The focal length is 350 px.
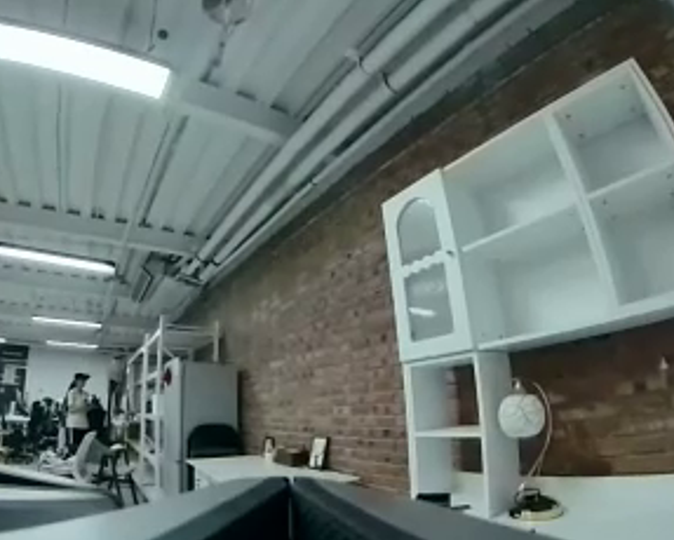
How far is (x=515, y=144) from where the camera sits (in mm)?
1110

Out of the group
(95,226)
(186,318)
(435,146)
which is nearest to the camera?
(435,146)

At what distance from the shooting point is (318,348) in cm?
216.0

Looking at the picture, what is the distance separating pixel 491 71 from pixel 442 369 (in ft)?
4.427

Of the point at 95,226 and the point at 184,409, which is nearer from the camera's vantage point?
the point at 184,409

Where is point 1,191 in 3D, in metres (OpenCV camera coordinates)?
(-2.878, -0.769, 2.298)

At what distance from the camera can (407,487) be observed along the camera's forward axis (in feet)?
4.681

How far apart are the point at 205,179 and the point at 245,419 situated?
6.636 feet

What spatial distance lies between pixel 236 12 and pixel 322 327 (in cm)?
168.7

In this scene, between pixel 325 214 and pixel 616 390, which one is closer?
pixel 616 390

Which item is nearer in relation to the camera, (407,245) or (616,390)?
(616,390)

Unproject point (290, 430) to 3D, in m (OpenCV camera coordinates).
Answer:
(-0.305, 1.083, 2.218)

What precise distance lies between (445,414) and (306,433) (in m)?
1.128

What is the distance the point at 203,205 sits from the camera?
3.051 meters

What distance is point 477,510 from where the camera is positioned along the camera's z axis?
3.002 feet

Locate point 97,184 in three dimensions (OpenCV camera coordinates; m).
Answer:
(-1.954, -0.753, 2.535)

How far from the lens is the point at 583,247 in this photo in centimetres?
104.6

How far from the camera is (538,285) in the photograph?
45.17 inches

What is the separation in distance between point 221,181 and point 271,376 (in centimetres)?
161.0

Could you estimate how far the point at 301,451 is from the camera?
198.2cm

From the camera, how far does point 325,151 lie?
2009 mm

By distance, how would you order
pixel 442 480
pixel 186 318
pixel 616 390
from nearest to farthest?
pixel 616 390, pixel 442 480, pixel 186 318

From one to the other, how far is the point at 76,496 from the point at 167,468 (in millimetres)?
3041
